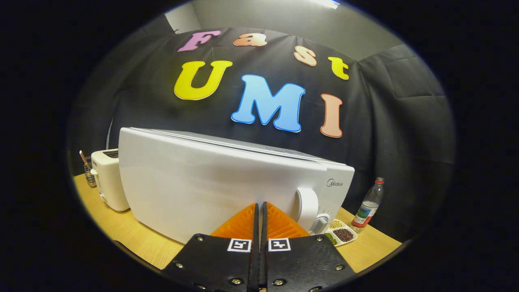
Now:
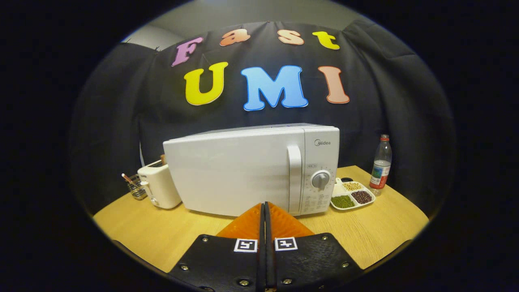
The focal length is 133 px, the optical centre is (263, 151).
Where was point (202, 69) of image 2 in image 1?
[203, 63]
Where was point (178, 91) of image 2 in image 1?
[170, 78]
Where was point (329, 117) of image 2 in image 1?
[318, 148]
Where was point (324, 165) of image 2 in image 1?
[327, 208]
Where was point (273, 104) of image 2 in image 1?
[264, 122]
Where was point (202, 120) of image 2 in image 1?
[181, 117]
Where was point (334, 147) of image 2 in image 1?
[344, 189]
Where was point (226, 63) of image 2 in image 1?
[230, 63]
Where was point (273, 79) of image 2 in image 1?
[273, 94]
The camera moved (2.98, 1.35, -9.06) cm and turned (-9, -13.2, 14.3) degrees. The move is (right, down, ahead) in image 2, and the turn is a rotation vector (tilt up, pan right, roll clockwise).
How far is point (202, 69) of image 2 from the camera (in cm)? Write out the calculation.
Match in image 1: (203, 63)
Lens distortion: too large to triangulate
Depth ~ 61.8 cm
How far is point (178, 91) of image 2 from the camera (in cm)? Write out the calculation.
Match in image 1: (170, 78)
Lens distortion: too large to triangulate
Depth ~ 63.9 cm
